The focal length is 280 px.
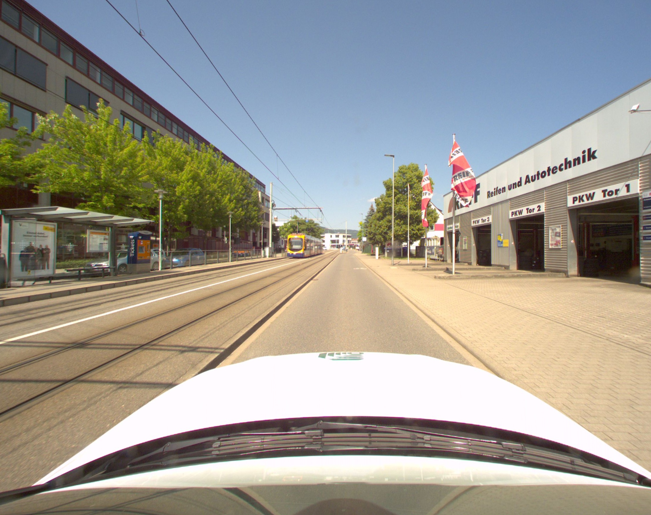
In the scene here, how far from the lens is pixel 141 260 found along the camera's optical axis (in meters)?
13.6

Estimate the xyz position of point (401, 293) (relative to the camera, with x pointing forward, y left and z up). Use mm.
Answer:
(8830, -2431, -1118)

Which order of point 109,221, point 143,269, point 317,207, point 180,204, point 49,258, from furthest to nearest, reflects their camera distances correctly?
point 317,207, point 180,204, point 143,269, point 109,221, point 49,258

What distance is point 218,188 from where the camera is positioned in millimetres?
29159

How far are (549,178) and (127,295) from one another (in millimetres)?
17875

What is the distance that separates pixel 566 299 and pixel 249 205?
34.0m

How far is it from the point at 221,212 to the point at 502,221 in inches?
1044

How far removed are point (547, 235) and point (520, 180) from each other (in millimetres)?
3788

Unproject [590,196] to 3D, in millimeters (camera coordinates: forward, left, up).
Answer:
(10663, -10672, 2409)

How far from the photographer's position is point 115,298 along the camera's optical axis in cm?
784

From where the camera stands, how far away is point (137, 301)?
24.2 feet

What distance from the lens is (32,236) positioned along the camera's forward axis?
9.59 meters

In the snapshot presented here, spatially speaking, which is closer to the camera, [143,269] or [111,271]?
[111,271]

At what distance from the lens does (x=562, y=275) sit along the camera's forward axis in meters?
12.1

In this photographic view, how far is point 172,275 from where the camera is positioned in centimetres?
1309

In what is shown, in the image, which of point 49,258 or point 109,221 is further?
point 109,221

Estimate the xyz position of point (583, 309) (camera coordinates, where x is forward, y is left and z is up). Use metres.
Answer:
(5.97, -5.71, -1.12)

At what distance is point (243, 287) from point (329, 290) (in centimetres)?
303

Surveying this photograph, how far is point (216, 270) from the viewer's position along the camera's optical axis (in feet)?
55.2

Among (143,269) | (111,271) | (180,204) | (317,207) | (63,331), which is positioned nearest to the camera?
(63,331)

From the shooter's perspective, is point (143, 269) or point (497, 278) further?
point (143, 269)

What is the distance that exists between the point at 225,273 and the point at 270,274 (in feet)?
7.98

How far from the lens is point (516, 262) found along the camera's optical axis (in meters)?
16.3
